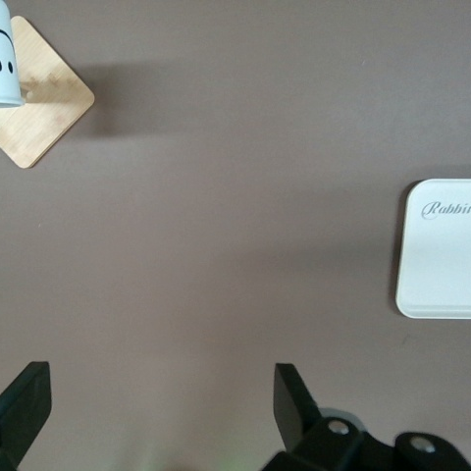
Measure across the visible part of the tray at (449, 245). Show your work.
True span ≈ 22.5 cm
Edges: (445, 179), (445, 319)
Span in pixels = 319 - 179 = 140 px
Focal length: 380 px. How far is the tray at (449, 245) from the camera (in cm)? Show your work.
Depth = focal length × true span / span in pixels = 380 × 22.5 / 140 = 61.1 cm
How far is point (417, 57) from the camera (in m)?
0.541
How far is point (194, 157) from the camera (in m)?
0.583
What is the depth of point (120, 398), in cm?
66.8
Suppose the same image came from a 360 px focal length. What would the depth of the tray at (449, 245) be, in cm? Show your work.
Depth = focal length × true span / span in pixels = 360 × 22.5 / 140 = 57.9 cm
